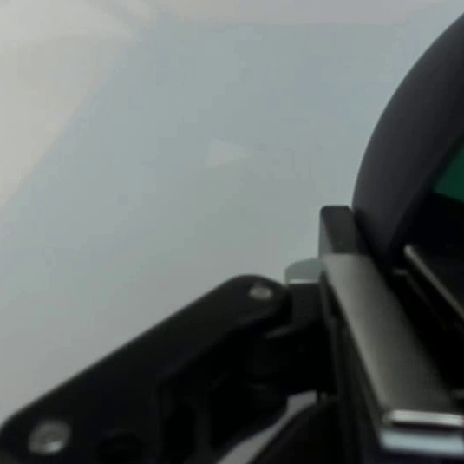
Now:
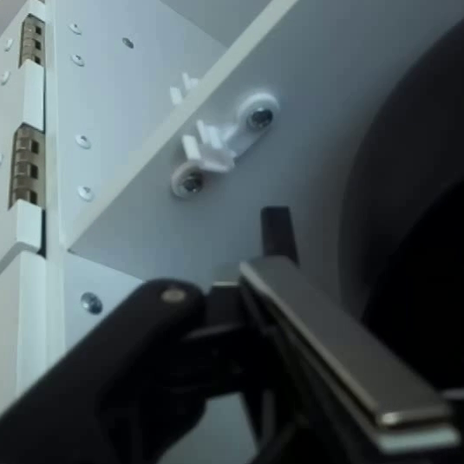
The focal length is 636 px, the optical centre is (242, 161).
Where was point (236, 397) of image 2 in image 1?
on the gripper
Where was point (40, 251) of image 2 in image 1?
out of view
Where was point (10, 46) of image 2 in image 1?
out of view
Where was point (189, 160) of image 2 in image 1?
out of view
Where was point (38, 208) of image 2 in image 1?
out of view
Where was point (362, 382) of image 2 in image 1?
on the gripper
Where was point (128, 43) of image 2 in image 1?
out of view
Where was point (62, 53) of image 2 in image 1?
out of view
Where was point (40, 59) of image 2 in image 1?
out of view
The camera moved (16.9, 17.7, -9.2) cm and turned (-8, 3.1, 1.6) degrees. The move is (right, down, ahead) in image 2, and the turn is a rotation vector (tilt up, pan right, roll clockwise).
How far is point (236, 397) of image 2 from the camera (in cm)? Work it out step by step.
Match in image 1: it moves with the camera, so can't triangulate
Depth: about 12.2 cm
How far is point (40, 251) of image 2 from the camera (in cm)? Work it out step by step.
Match in image 1: out of view, so can't triangulate
Depth: about 21.0 cm
